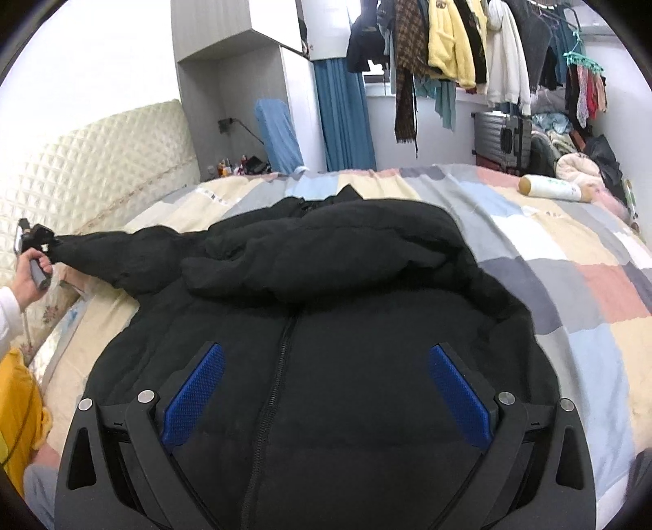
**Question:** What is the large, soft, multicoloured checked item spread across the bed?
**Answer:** A bed cover

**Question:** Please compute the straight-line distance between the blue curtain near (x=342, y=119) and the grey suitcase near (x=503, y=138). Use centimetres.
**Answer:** 129.4 centimetres.

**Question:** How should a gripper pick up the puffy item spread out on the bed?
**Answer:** Pinch a fold of the fabric firmly and lift slowly so it doesn't slip or snag.

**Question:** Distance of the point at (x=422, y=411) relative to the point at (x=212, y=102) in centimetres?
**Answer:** 164.0 centimetres.

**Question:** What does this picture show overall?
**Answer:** A black puffy jacket lies on a bed with a checked cover while a person's hand holds a gripping device at its sleeve, with clothes hanging in the background.

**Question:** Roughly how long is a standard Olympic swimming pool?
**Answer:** 50 metres

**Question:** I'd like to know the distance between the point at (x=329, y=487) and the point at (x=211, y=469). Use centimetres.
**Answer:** 9.3 centimetres.

